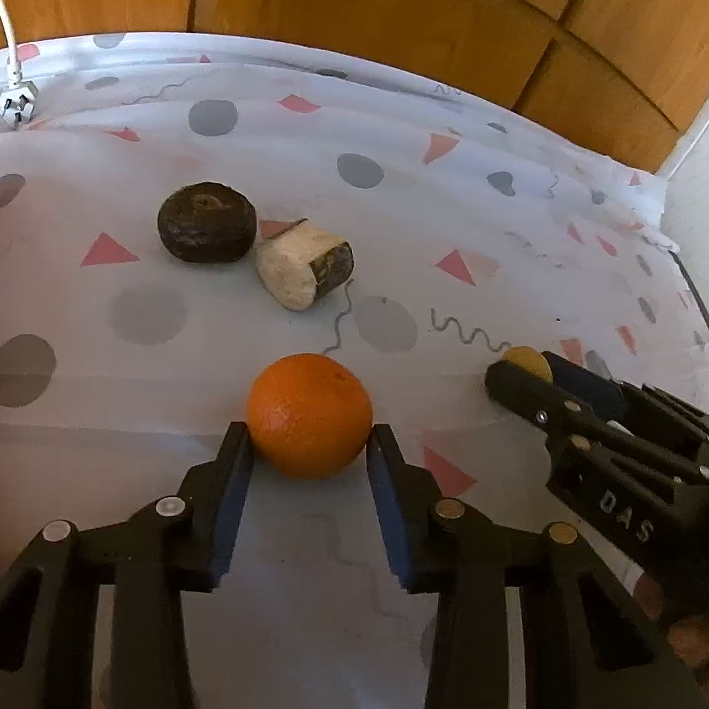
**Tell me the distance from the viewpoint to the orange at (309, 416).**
10.2cm, roughly.

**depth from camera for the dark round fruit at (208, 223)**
Roughly 15.0cm.

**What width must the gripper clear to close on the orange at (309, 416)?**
That'd be about 3.7cm.

